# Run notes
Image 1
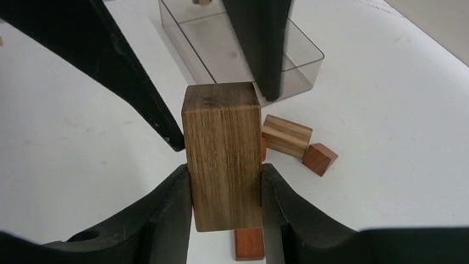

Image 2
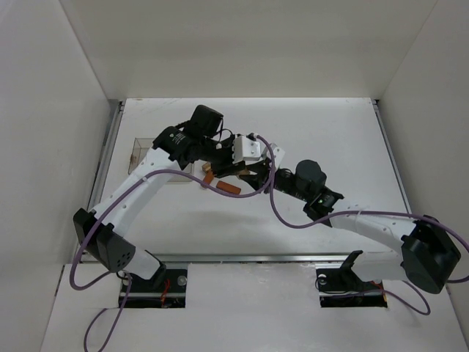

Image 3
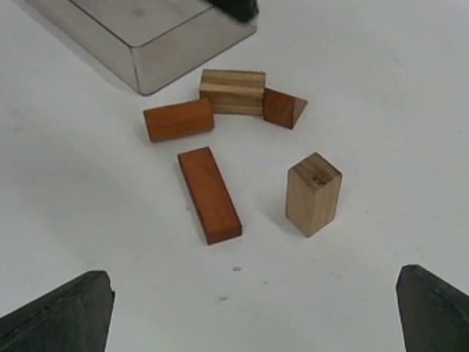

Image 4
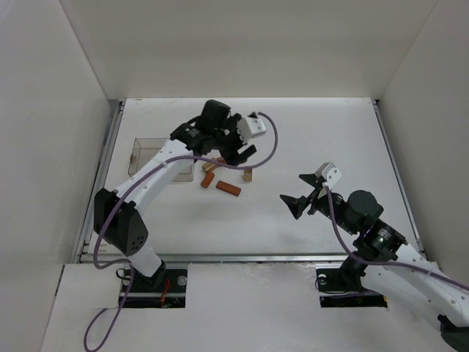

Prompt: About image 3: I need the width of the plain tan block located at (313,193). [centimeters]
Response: 4.0cm.

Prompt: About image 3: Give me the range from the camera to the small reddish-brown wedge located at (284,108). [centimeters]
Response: 49.6cm.

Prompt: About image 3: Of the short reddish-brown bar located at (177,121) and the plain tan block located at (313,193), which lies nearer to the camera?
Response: The plain tan block.

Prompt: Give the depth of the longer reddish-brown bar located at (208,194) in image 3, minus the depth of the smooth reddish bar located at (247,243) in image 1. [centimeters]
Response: 11.5cm.

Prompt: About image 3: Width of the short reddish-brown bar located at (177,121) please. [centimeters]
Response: 3.1cm.

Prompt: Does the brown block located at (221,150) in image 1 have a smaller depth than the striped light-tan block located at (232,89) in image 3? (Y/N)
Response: Y.

